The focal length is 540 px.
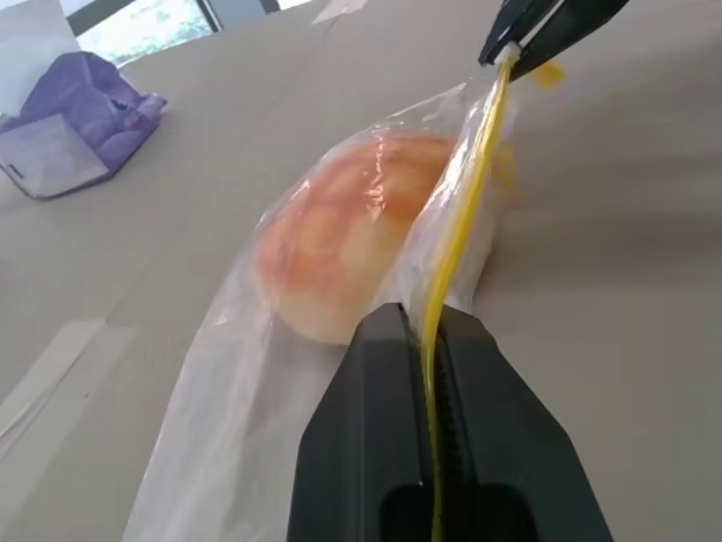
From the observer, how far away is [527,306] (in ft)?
0.566

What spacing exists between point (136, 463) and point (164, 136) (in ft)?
1.095

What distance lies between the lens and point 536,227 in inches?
7.77

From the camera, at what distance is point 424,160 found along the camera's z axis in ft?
0.591

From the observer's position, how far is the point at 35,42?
422mm

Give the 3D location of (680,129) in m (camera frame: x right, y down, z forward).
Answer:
(0.123, -0.055, 0.206)

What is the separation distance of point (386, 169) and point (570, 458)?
0.438ft

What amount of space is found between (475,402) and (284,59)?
0.481m

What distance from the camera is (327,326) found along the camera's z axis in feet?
0.572

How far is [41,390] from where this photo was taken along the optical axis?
0.243 metres

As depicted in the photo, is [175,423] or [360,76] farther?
[360,76]

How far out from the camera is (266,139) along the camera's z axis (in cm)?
36.3

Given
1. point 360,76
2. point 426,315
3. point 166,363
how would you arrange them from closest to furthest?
point 426,315 → point 166,363 → point 360,76

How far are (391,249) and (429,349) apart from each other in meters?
0.088

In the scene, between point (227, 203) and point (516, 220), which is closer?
point (516, 220)

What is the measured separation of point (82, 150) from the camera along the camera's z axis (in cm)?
40.5

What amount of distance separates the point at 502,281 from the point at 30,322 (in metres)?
0.259

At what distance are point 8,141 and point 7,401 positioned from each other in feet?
0.826

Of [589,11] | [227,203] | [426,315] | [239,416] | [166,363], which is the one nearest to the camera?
[426,315]

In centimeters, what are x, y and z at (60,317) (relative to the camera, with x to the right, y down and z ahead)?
(-16.3, 2.5, 28.8)

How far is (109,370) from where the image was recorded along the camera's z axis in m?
0.234

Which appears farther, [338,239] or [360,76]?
[360,76]

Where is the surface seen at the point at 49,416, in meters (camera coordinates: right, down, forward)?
(-0.133, 0.062, 0.226)
